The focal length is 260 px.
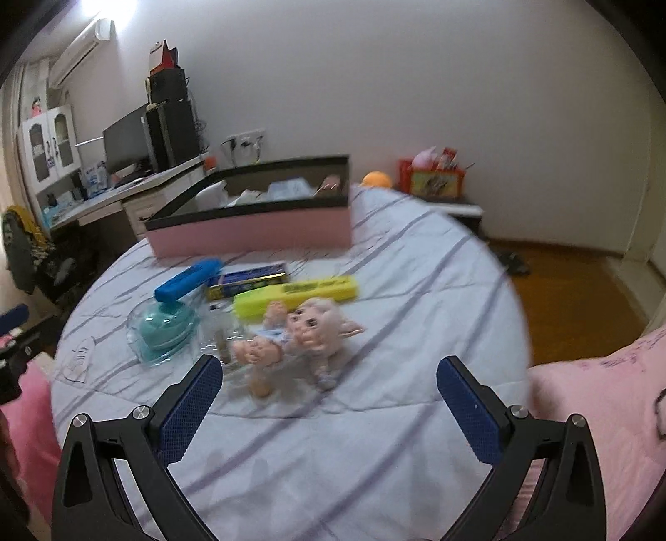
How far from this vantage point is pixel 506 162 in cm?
115.5

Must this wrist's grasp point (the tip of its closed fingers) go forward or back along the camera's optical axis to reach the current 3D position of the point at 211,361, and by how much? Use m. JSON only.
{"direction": "back", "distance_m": 0.030}

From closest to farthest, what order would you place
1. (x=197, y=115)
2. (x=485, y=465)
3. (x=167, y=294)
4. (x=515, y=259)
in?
(x=485, y=465)
(x=167, y=294)
(x=197, y=115)
(x=515, y=259)

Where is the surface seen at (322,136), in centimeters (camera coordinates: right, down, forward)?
(-2.7, -80.5, 122.4)

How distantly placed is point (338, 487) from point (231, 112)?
1.594m

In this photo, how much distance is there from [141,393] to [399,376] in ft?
0.610

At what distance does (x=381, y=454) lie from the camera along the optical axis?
109mm

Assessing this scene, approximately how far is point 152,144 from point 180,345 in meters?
1.331

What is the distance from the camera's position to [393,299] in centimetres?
20.2

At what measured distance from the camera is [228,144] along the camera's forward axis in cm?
125.8

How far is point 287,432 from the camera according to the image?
125 millimetres

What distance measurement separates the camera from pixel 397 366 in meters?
0.152

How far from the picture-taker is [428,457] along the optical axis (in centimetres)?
10.3

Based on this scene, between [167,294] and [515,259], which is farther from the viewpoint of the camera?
[515,259]

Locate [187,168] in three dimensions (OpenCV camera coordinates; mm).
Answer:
(-728, -606, 1089)

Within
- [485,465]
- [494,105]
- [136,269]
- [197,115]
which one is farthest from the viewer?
[197,115]

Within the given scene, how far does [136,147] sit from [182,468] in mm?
1766

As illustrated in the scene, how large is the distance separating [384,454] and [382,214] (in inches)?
11.35

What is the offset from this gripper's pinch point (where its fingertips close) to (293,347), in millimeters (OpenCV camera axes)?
(-20, -2, 11)

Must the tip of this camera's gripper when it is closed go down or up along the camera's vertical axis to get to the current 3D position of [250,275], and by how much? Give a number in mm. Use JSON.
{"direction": "up", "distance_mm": 46}

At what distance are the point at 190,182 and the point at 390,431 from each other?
4.606ft

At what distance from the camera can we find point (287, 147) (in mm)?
1274

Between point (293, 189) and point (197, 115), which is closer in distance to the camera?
point (293, 189)

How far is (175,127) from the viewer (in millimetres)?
966

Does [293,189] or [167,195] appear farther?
[167,195]

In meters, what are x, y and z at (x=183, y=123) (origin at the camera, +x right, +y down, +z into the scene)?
(-0.774, -0.869, 1.015)

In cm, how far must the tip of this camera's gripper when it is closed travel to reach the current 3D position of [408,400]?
5.5
